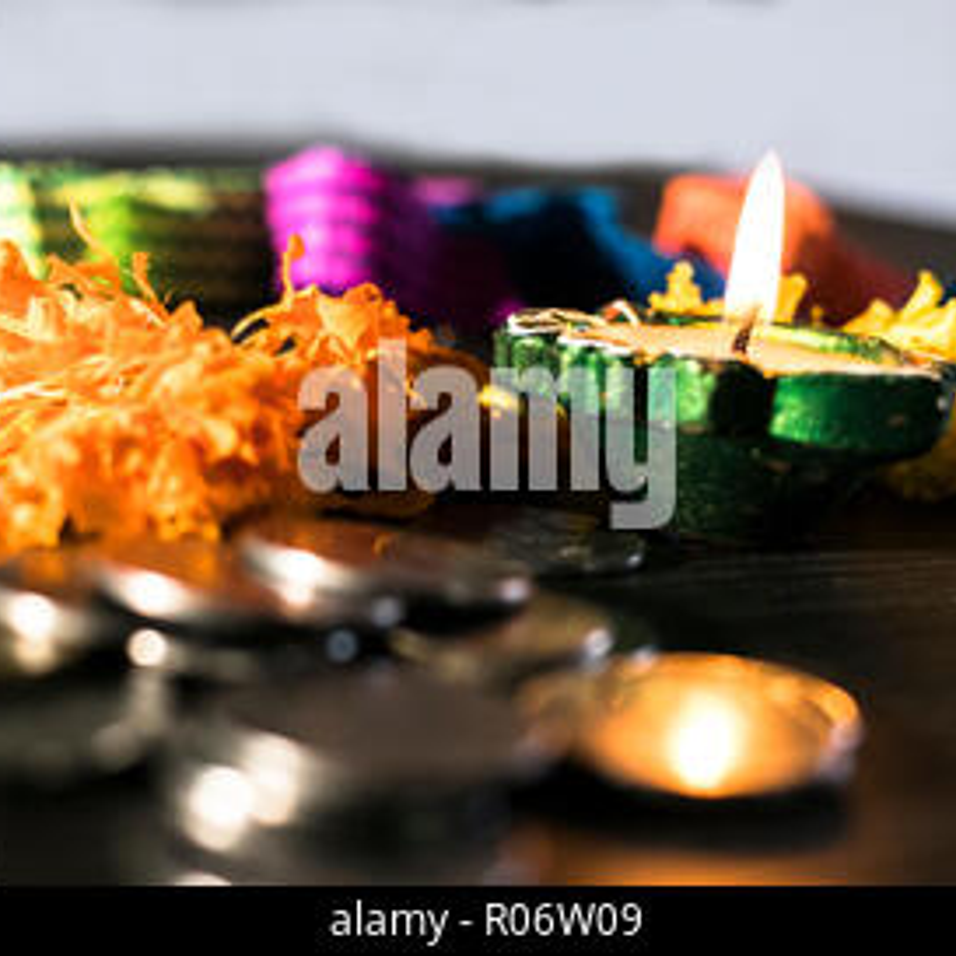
<question>How long is the coin located at column 341, row 754 physically?</question>
<answer>25 millimetres</answer>
<question>What's the depth to the coin located at column 341, row 754?</question>
<answer>154 millimetres</answer>
